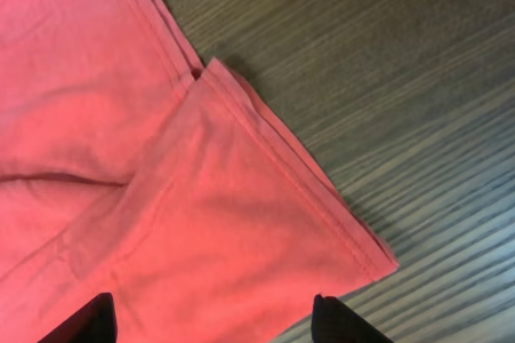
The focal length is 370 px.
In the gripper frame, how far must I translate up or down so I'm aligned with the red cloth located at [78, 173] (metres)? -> Down 0.035 metres.
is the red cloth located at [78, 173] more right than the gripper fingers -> No.
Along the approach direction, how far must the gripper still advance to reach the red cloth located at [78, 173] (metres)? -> Approx. 0.165 metres.
